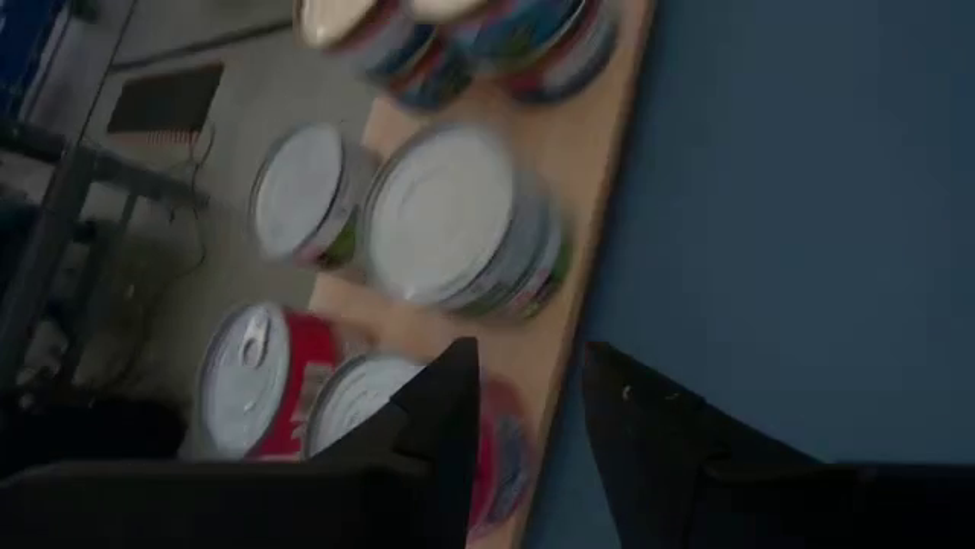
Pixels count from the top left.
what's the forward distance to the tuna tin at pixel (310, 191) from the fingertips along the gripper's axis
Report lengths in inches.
6.7 in.
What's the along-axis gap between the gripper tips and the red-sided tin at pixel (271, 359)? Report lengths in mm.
123 mm.
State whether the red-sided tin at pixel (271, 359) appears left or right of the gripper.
Left.
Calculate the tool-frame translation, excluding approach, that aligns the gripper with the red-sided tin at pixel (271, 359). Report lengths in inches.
Left: 4.8 in; down: 2.7 in.
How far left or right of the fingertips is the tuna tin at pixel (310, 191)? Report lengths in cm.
Left: 10.9 cm.
